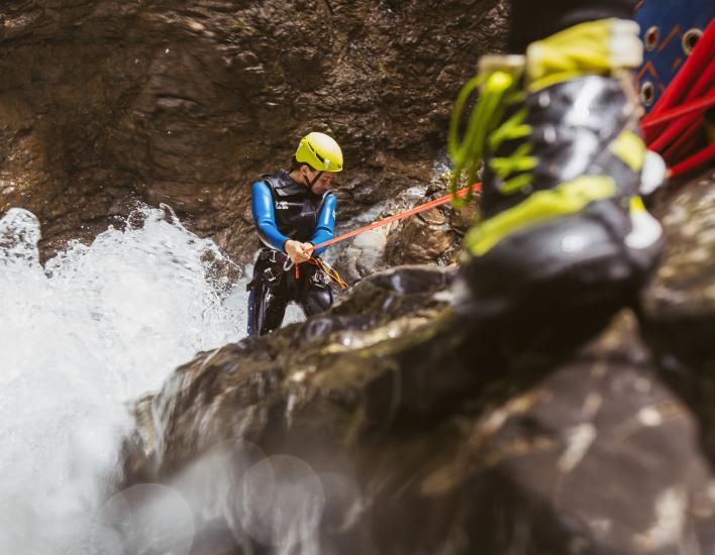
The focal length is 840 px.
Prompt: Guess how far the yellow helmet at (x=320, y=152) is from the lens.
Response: The depth is 492 cm.

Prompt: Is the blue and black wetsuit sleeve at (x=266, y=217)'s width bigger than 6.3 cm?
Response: yes

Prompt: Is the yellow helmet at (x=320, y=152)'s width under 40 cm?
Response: yes

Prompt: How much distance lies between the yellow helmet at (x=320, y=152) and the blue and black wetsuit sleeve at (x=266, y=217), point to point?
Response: Just about 50 cm.

